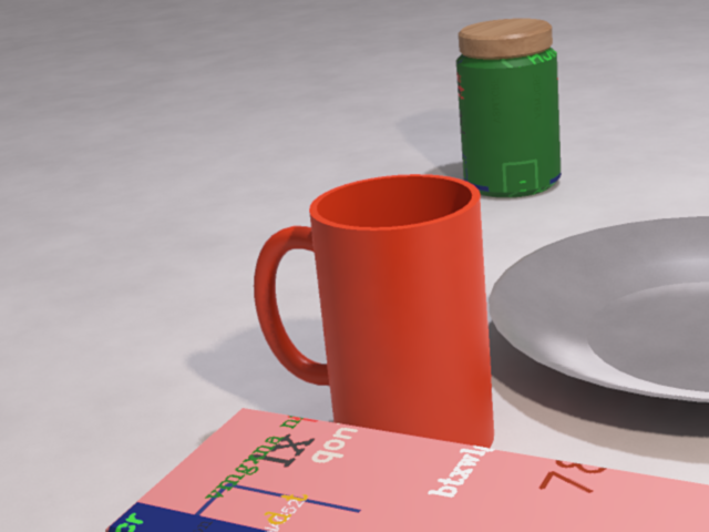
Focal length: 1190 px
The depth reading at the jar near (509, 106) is seventy-eight centimetres.
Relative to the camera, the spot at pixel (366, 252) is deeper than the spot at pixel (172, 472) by fourteen centimetres.
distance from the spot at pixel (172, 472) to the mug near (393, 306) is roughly sixteen centimetres
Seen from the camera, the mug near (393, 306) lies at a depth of forty-six centimetres.
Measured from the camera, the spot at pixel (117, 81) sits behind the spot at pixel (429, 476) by one hundred centimetres.
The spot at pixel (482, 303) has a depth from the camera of forty-eight centimetres.
